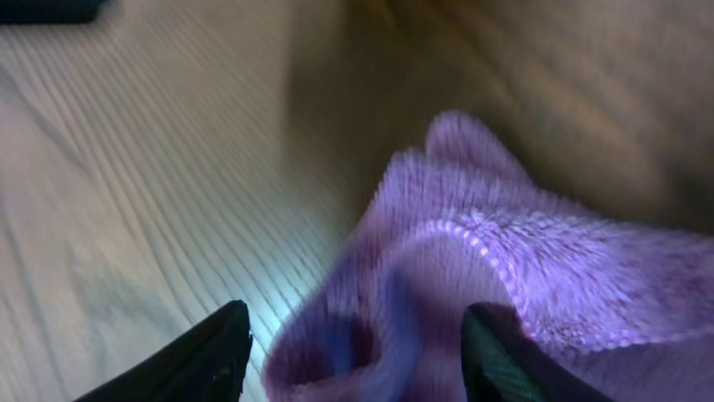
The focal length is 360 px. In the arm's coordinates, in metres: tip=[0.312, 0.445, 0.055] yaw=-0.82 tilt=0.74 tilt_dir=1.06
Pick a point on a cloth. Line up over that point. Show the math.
Cloth: at (466, 238)
Spot straight below the gripper: (378, 324)
Gap right in the picture ≈ 0.030 m
Gap up in the picture ≈ 0.027 m
Picture right, in the arm's axes = (cos(yaw), sin(yaw)) = (cos(-0.82), sin(-0.82)) = (0.682, -0.731)
Picture up, in the arm's axes = (-sin(yaw), cos(yaw)) = (0.731, 0.682)
Move = gap right · picture right + gap up · picture up = 0.030 · (0.682, -0.731) + 0.027 · (0.731, 0.682) = (0.040, -0.004) m
Target = tip + move = (0.312, 0.445) + (0.040, -0.004) = (0.352, 0.441) m
Length of the move = √(0.040² + (-0.004)²) = 0.040 m
Lined up already (within 0.02 m)? 0.040 ≥ 0.02, so no
